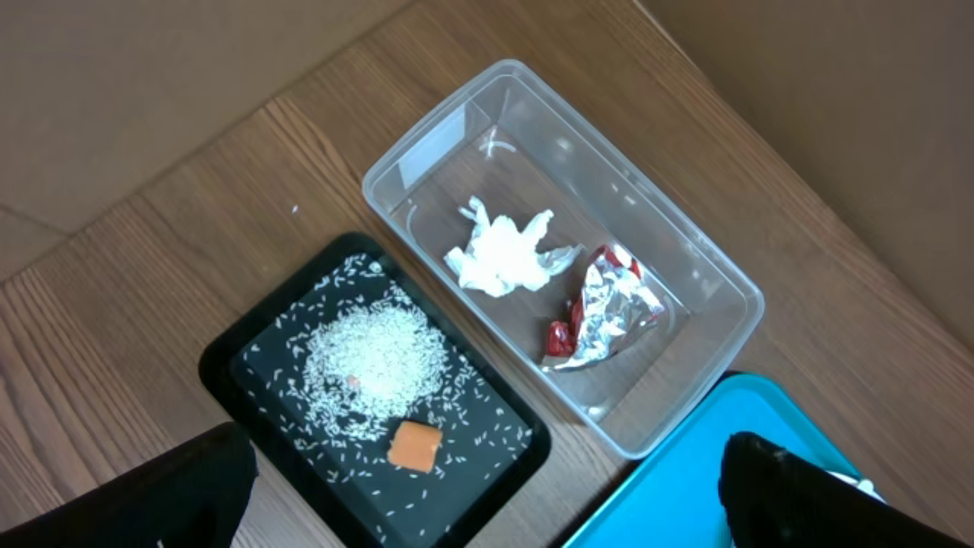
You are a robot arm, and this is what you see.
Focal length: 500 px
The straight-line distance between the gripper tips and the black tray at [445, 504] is 394 mm.
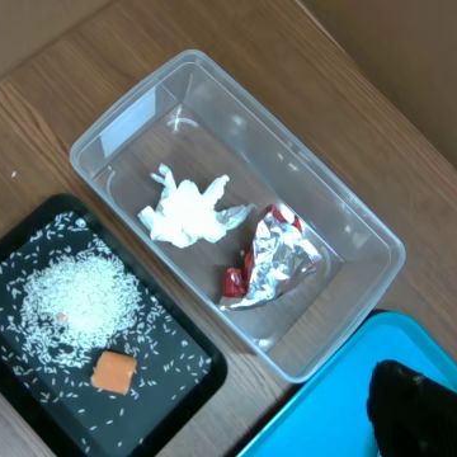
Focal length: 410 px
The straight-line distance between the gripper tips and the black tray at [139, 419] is 393 mm.
